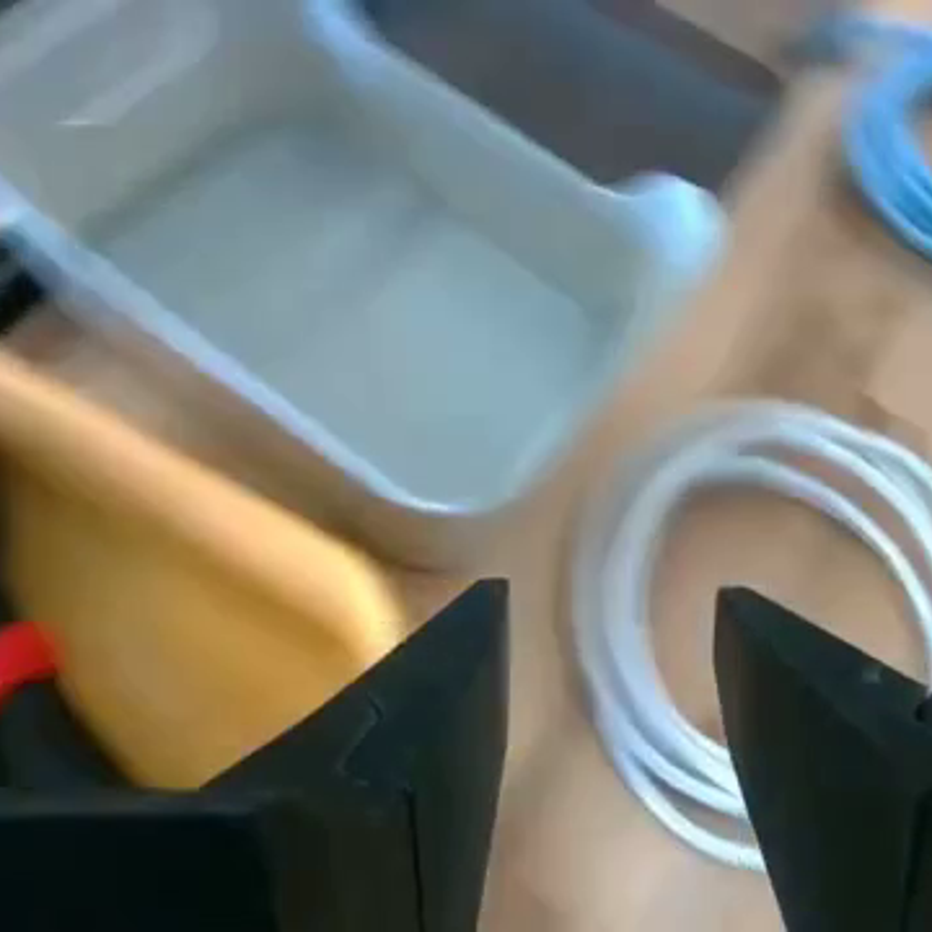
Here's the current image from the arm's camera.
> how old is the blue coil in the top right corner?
i can't tell how old it is from a photo.
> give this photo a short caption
gripper over bins and coiled cables
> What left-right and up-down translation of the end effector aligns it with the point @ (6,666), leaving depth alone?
Left 5.9 inches, down 2.7 inches.
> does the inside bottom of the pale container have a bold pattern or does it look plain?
it looks plain, with no bold pattern on it.
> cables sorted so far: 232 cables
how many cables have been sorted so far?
232 cables
